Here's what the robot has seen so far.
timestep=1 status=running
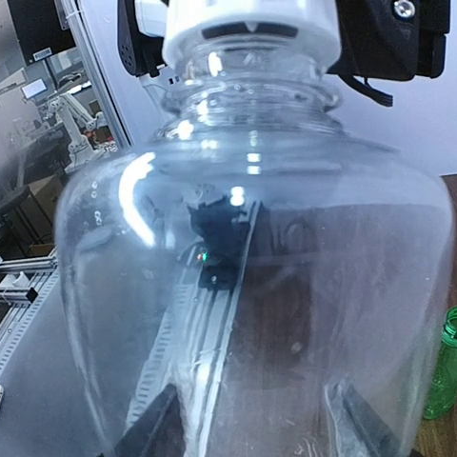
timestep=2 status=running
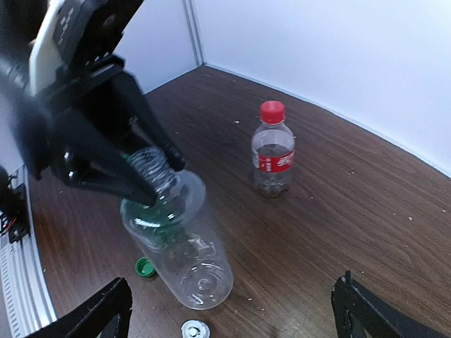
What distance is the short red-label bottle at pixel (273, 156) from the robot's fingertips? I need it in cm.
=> 24.4
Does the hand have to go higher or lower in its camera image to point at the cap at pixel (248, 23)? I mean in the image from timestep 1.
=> up
